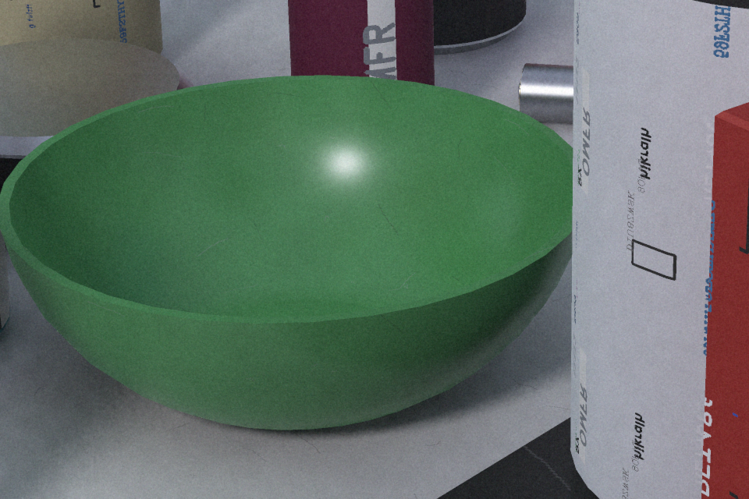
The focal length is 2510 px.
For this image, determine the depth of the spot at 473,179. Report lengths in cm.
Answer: 68.6
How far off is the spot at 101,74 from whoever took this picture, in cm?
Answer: 75.3
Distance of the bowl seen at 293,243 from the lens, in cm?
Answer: 69.8
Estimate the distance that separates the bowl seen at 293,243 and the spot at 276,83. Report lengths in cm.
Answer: 4.5
